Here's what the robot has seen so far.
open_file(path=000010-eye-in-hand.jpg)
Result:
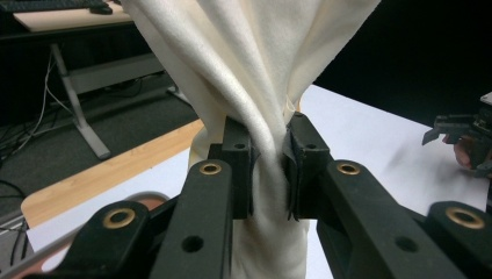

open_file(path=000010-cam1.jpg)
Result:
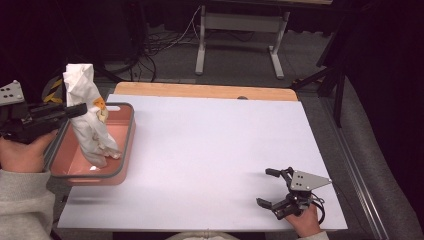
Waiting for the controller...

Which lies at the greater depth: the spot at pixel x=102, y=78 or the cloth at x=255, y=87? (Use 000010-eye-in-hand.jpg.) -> The spot at pixel x=102, y=78 is more distant.
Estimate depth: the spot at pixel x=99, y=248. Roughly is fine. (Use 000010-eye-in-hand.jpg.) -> It's roughly 5 centimetres from the lens.
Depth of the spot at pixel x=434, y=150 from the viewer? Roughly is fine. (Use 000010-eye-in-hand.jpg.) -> The spot at pixel x=434, y=150 sits about 59 centimetres away.
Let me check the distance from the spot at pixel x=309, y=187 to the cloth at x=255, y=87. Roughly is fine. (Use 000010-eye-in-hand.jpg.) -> Around 4 centimetres, point to point.
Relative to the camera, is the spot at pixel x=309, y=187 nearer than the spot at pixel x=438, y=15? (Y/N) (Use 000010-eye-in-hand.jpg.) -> Y
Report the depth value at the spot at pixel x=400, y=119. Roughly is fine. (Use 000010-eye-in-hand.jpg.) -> Approximately 69 centimetres.
